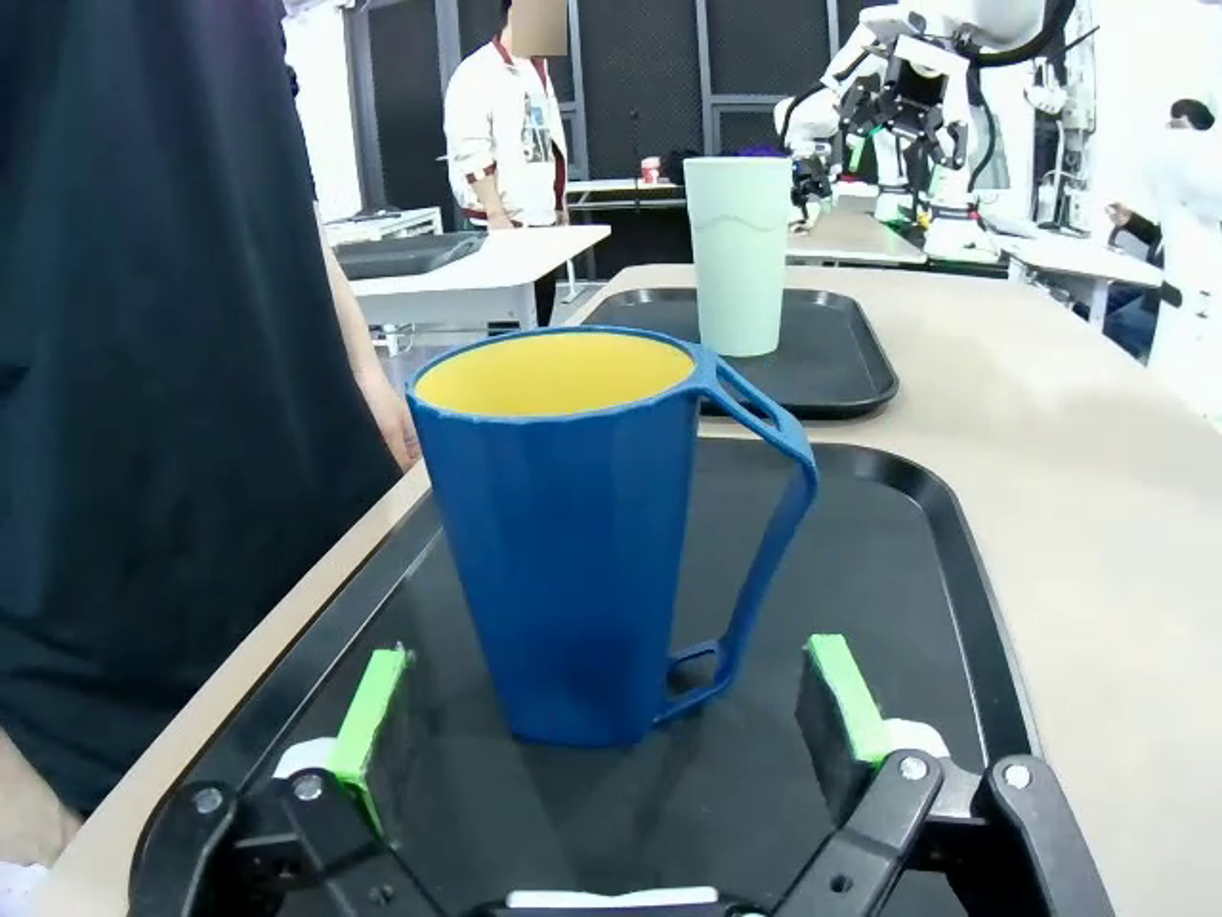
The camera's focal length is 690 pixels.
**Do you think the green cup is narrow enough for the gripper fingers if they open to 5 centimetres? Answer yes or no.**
No.

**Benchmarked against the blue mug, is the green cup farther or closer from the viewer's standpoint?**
Farther.

